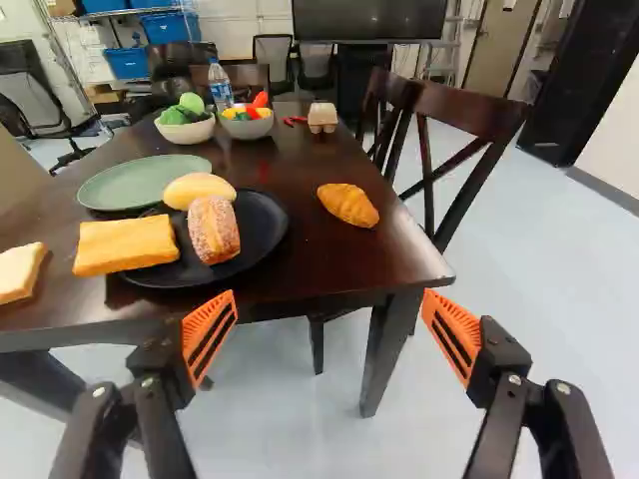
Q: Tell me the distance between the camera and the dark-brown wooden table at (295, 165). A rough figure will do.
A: 607 mm.
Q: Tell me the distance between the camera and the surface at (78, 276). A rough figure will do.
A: 319 mm.
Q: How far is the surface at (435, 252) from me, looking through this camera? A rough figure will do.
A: 356 mm.
